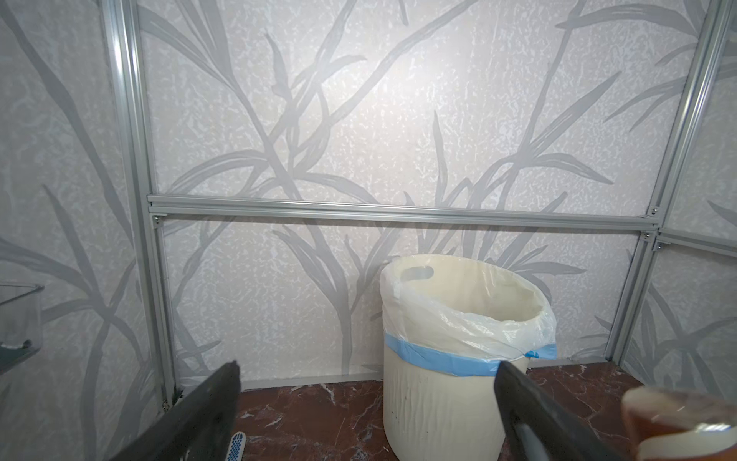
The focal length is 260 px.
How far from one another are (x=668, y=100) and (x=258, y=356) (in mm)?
1150

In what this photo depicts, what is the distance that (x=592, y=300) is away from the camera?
749mm

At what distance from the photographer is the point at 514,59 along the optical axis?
0.56 meters

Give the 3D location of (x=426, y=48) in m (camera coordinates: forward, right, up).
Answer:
(0.523, 0.119, 0.341)

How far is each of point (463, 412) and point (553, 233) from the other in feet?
1.72

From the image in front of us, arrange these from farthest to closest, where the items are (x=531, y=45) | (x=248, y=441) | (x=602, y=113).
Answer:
(x=602, y=113) > (x=531, y=45) > (x=248, y=441)

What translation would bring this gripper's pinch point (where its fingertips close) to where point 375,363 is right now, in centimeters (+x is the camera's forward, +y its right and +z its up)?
(57.5, 2.2, -27.3)

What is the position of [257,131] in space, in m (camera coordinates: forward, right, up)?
(0.505, -0.214, 0.179)

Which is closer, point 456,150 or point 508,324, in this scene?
point 508,324

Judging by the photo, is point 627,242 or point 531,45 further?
point 627,242

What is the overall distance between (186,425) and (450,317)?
308mm

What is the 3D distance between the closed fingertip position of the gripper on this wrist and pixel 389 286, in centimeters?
29.8

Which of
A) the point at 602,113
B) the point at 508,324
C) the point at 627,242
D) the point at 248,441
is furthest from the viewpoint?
the point at 627,242

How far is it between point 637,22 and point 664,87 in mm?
166

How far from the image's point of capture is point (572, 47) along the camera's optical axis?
1.868 feet

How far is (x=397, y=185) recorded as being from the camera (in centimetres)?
57.8

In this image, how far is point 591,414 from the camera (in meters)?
0.57

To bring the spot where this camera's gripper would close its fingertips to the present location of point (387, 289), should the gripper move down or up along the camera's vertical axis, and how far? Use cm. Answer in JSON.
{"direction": "down", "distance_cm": 3.4}

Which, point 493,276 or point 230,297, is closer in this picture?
point 493,276

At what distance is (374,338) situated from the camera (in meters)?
0.65

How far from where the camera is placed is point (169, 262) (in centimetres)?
52.8

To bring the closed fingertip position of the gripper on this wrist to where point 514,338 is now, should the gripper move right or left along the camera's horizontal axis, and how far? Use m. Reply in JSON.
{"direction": "right", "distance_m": 0.183}

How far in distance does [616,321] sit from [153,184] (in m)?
1.22

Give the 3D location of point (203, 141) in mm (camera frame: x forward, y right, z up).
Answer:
(491, -312, 156)

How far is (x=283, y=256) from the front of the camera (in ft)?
1.86

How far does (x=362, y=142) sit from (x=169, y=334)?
553mm

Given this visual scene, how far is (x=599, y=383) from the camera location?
66.3cm
